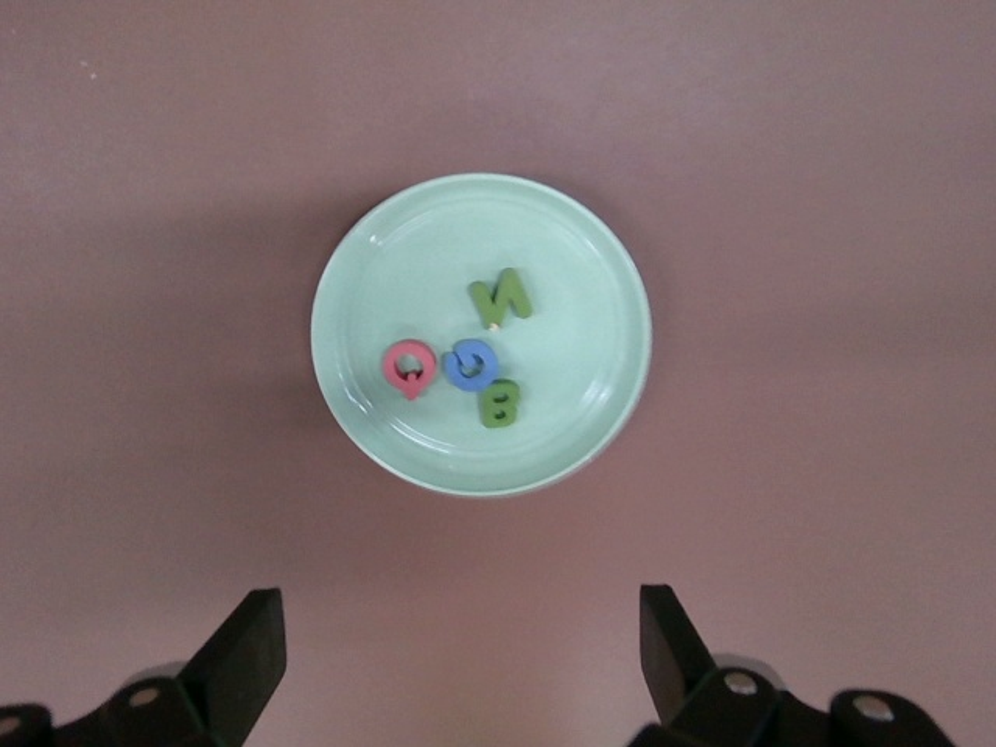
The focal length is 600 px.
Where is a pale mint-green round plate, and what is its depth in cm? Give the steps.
Pixel: (399, 273)
Edges: (312, 335), (649, 335)
Size in pixels = 649 - 312 = 337 px
Physical size ≈ 19.7 cm
Depth = focal length × physical size / size in pixels = 600 × 19.7 / 337 = 35.1 cm
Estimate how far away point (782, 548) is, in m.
0.44
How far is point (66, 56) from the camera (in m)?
0.32
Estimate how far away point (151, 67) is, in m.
0.32
